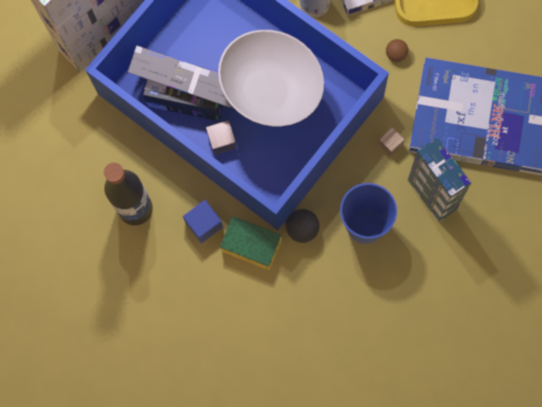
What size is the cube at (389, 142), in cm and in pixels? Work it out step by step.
Real size ~ 3.7 cm
Edges: (383, 149), (398, 134)
Size in the image = sqrt((398 - 383)**2 + (149 - 134)**2) = 21 px
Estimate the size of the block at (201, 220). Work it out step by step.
Real size ~ 5.4 cm
Edges: (193, 208), (212, 234)
Size in the image = sqrt((212 - 193)**2 + (234 - 208)**2) = 32 px
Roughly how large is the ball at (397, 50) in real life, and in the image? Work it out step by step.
Real size ~ 3.9 cm
Edges: (385, 50), (408, 50)
Size in the image = 408 - 385 = 23 px
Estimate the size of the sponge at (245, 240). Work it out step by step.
Real size ~ 9.0 cm
Edges: (226, 233), (276, 253)
Size in the image = sqrt((276 - 226)**2 + (253 - 233)**2) = 54 px
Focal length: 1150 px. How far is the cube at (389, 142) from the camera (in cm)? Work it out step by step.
Distance from the camera = focal length * real size / size in the image = 1150 * 3.7 / 21 = 202.6 cm
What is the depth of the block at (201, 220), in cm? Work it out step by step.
Distance from the camera = focal length * real size / size in the image = 1150 * 5.4 / 32 = 194.1 cm
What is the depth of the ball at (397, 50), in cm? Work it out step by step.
Distance from the camera = focal length * real size / size in the image = 1150 * 3.9 / 23 = 195.0 cm
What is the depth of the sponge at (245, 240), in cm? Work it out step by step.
Distance from the camera = focal length * real size / size in the image = 1150 * 9.0 / 54 = 191.7 cm
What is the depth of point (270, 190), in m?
1.97
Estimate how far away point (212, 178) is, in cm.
195.1
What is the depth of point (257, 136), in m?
1.99
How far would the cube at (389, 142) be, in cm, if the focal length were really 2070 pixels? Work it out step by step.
Distance from the camera = focal length * real size / size in the image = 2070 * 3.7 / 21 = 364.7 cm
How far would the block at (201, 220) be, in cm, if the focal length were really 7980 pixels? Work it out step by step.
Distance from the camera = focal length * real size / size in the image = 7980 * 5.4 / 32 = 1346.6 cm
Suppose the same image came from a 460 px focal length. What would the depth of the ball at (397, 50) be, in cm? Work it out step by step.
Distance from the camera = focal length * real size / size in the image = 460 * 3.9 / 23 = 78.0 cm
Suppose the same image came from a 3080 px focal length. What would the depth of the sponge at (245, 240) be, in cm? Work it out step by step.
Distance from the camera = focal length * real size / size in the image = 3080 * 9.0 / 54 = 513.3 cm
